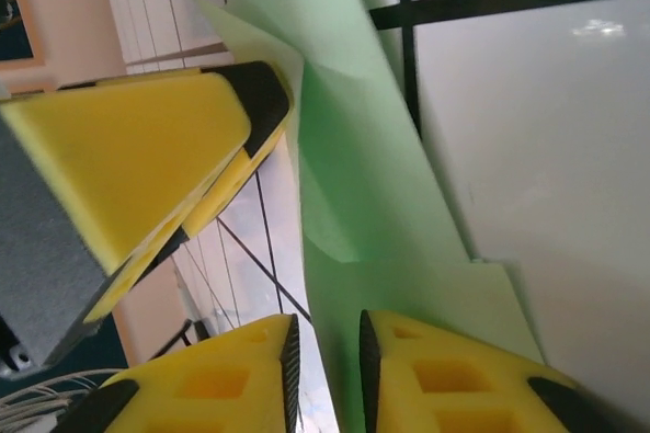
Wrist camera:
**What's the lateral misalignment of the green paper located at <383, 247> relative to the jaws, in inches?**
That's 0.4 inches right.

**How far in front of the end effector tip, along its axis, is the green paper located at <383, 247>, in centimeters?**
0.9 centimeters ahead.

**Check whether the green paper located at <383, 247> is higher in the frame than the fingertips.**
Yes.

